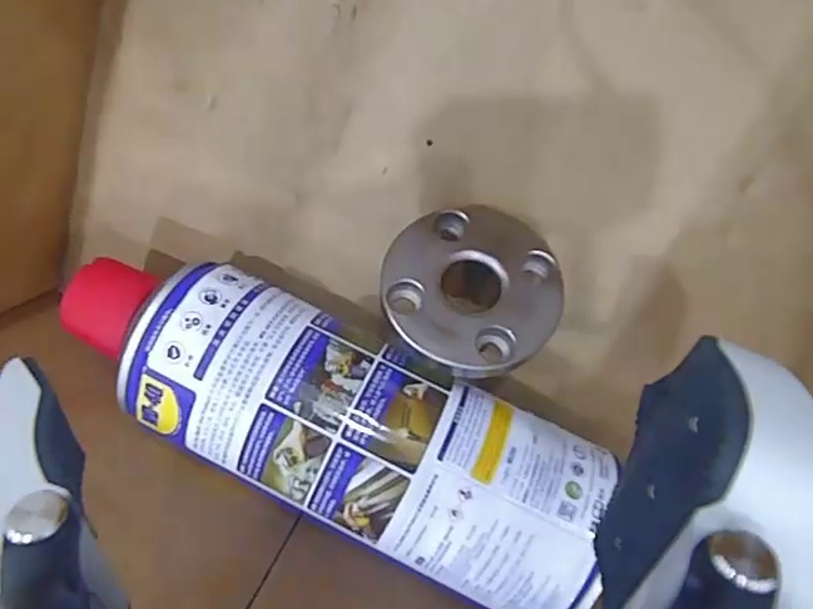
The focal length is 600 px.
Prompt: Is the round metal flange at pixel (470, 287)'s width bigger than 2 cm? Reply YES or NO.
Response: YES

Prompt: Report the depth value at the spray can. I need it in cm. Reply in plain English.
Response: Around 17.1 cm.

